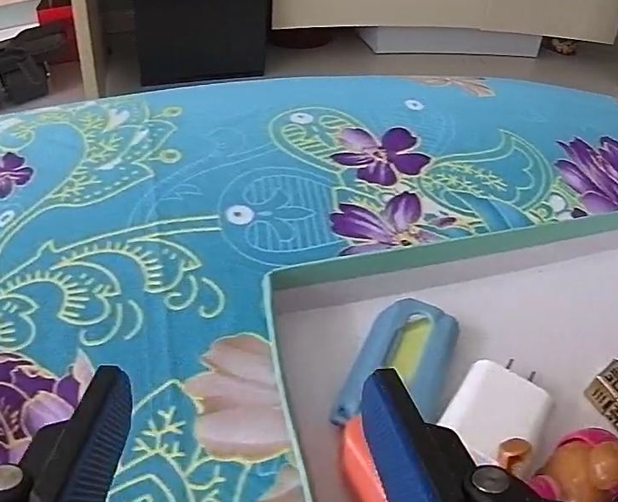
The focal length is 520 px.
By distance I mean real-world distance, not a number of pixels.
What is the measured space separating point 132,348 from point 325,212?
13.3 cm

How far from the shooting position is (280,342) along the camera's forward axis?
0.236 metres

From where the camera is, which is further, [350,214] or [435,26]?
[435,26]

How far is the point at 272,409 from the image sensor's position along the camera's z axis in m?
0.214

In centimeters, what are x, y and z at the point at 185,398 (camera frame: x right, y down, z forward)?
(-5.2, 6.4, 21.3)

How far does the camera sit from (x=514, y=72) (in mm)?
1507

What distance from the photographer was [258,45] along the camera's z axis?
1224 mm

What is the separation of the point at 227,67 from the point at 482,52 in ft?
2.758

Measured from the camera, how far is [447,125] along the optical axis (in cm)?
36.9

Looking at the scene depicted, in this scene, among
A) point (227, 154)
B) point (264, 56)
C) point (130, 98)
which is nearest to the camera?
point (227, 154)

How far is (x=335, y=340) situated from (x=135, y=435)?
0.100 meters

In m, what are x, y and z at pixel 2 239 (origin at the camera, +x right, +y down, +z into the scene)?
(-0.171, -0.006, 0.256)

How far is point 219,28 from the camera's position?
1.163m

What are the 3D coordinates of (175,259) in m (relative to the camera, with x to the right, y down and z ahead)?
(-0.069, 0.005, 0.264)

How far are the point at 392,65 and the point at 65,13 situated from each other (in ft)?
3.025

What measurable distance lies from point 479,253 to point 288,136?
15.0 centimetres

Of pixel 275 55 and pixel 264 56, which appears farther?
pixel 275 55

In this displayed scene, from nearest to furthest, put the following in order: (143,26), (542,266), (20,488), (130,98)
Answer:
(20,488), (542,266), (130,98), (143,26)

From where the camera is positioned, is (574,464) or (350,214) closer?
(574,464)

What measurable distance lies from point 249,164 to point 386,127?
0.346 feet

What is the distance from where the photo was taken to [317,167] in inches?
12.74

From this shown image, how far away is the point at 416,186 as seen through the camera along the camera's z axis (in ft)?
1.058

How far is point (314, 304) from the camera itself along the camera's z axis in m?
0.249
